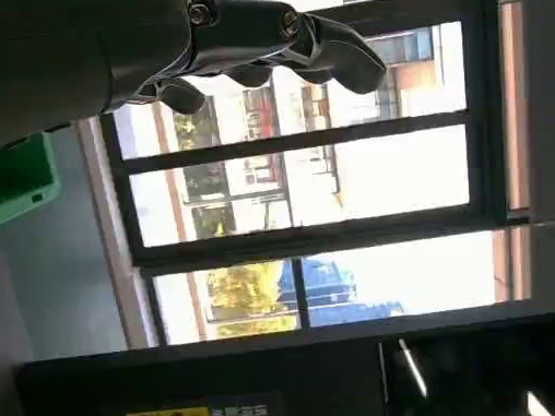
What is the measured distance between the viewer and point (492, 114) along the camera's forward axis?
1.92 metres

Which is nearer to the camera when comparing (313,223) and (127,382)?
(127,382)

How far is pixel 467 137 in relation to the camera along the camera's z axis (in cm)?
199.6

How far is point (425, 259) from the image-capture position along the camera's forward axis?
220.2 cm

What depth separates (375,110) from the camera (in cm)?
197.2

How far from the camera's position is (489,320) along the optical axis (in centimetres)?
42.0

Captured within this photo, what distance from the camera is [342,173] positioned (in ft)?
6.81

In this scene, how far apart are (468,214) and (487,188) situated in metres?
0.14

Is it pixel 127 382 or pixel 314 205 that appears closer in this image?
pixel 127 382

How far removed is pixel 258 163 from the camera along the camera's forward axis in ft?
6.84

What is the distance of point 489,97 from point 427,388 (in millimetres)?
1750

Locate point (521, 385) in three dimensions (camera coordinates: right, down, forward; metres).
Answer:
(0.218, 0.160, 0.426)

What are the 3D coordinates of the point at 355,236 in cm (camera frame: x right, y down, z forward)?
(34.5, 12.6, 210.2)

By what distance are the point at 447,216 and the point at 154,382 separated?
1850 mm

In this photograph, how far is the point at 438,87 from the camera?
192.4 cm

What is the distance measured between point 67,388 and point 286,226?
1.71 metres

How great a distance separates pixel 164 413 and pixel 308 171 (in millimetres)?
1694

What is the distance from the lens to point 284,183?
6.884 feet

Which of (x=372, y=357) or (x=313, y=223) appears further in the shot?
(x=313, y=223)

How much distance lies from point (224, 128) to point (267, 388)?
170.4cm

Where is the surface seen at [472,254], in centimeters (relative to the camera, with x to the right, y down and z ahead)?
(89.8, 21.7, 219.5)
